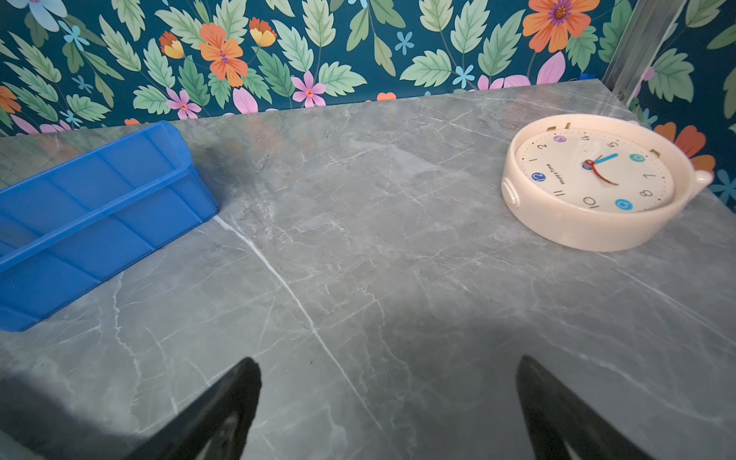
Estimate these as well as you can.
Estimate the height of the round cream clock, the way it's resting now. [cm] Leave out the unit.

4.2

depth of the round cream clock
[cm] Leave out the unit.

20.2

